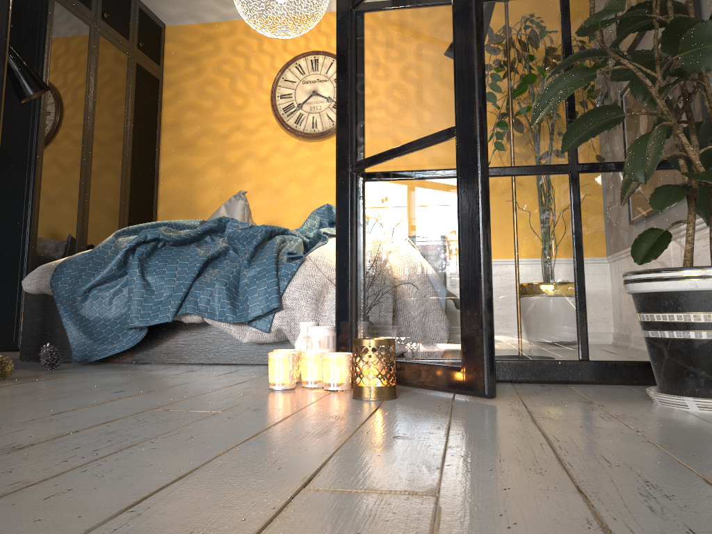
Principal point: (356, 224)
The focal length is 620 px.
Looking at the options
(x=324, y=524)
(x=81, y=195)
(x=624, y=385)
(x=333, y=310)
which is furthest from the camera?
(x=81, y=195)

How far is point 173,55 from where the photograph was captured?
517cm

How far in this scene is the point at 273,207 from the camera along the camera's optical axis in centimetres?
482

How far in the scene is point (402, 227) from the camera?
1711mm

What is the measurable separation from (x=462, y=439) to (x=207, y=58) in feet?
15.4

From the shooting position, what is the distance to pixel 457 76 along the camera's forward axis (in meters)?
1.55

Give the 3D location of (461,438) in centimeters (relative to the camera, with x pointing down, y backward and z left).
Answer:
(35, -100, -17)

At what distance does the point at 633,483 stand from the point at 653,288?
2.27 feet

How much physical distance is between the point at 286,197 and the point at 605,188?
325 centimetres

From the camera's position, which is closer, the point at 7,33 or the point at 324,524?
the point at 324,524

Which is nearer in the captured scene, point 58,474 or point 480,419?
point 58,474

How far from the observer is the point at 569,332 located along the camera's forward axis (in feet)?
5.91

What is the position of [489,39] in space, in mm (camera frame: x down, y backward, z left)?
(-592, -1969, -428)

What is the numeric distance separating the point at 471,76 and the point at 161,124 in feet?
13.4

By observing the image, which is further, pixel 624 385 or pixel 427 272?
pixel 624 385

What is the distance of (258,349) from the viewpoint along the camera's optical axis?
2467 millimetres

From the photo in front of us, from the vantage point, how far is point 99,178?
4.19 meters

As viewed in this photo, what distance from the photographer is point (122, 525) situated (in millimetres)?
588

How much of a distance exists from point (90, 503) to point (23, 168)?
342cm

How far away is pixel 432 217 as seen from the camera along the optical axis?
63.4 inches

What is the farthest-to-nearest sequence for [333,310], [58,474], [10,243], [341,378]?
[10,243]
[333,310]
[341,378]
[58,474]

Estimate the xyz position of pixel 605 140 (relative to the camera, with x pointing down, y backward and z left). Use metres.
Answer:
(-0.25, -1.86, -0.76)

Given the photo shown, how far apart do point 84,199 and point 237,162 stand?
128 centimetres
